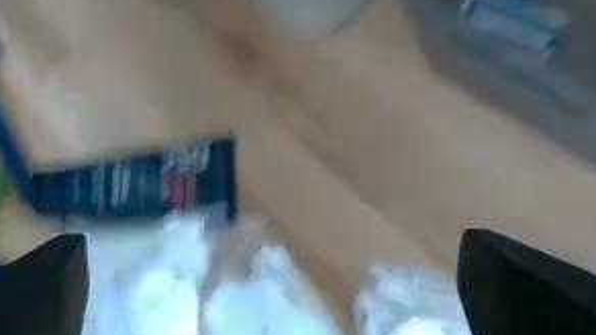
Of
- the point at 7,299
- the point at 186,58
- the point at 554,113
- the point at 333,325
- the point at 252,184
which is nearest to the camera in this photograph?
the point at 7,299

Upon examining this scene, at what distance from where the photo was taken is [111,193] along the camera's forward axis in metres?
0.32

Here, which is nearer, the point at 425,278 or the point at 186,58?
the point at 425,278

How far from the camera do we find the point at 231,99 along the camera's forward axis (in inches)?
13.49

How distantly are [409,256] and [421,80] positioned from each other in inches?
3.32

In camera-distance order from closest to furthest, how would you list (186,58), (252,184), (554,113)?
(554,113), (252,184), (186,58)

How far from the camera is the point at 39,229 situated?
0.34 m

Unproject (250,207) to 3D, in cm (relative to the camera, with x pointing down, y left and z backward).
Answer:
(1.9, 2.4, -32.2)

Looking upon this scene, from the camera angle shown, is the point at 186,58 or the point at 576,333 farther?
the point at 186,58

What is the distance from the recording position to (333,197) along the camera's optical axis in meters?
0.32

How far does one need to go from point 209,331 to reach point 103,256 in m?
0.07

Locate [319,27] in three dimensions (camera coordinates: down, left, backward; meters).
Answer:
(-0.068, -0.010, -0.328)

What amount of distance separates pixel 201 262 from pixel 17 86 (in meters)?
0.17

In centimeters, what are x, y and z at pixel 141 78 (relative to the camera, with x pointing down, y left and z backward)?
(-4.9, 8.6, -35.9)

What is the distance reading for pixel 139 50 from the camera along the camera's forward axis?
0.37 m

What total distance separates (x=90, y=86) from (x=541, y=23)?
0.23m

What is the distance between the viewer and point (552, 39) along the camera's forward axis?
0.996 ft

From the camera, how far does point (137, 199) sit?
0.32 m

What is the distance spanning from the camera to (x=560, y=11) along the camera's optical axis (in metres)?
0.32

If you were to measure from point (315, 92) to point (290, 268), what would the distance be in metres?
0.09

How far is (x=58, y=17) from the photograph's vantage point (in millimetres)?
387

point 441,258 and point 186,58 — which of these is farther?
point 186,58
